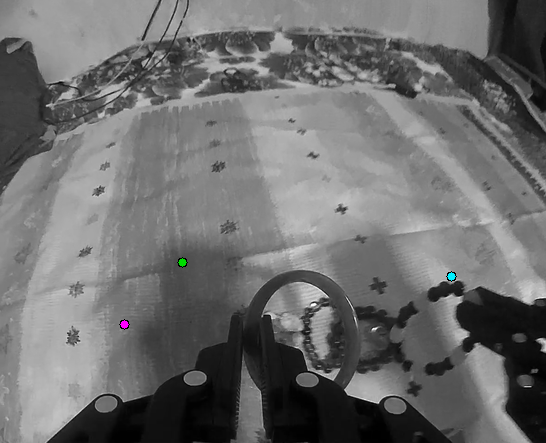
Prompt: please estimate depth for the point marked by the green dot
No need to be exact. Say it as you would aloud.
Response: Thirty centimetres

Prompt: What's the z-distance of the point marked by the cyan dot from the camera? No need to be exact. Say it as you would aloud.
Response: Twenty-nine centimetres

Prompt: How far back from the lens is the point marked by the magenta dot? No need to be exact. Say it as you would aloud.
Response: Twenty-four centimetres

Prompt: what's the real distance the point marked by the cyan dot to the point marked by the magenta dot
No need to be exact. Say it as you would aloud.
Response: Thirty-seven centimetres

